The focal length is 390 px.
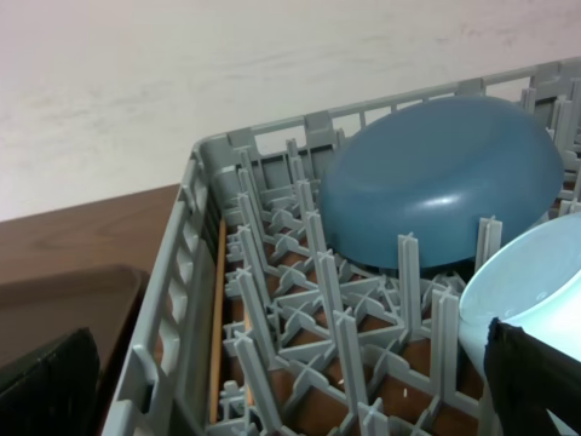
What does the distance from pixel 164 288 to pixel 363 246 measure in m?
0.147

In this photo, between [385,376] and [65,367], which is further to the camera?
[385,376]

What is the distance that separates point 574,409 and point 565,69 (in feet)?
1.696

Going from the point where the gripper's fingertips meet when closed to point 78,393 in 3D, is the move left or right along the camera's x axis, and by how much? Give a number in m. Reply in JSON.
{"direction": "left", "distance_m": 0.046}

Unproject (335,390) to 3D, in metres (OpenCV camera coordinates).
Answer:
(0.029, 0.110, 0.250)

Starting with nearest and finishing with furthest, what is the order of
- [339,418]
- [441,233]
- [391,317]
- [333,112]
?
[339,418] → [441,233] → [391,317] → [333,112]

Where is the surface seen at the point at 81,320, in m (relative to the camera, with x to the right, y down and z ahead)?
(-0.202, 0.099, 0.374)

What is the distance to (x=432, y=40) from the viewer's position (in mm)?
543

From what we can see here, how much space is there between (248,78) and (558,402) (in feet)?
1.772

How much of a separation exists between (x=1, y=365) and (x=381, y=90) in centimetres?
55.2

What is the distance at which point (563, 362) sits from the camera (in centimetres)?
7.1

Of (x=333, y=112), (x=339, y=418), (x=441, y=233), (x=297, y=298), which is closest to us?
(x=339, y=418)

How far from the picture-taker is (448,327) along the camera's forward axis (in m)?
0.211

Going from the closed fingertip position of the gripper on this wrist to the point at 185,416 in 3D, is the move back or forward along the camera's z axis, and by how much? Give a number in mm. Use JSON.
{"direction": "forward", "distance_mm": 125}

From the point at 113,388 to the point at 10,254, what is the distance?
340 mm

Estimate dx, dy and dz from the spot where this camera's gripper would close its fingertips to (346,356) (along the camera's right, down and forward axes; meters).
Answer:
(0.033, 0.042, 0.122)

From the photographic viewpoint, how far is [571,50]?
1.854 ft

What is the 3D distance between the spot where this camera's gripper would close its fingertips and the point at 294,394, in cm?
17.5

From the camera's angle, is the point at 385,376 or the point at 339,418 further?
the point at 385,376

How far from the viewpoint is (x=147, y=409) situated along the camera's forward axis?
0.619ft

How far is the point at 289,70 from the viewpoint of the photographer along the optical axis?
1.792 feet

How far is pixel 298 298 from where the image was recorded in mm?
328

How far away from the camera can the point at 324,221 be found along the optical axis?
343mm

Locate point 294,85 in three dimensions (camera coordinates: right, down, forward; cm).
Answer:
(0.6, -18.8, 55.6)

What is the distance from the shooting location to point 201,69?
0.535 m

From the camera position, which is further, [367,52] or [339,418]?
[367,52]

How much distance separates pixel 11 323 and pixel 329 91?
1.571 ft
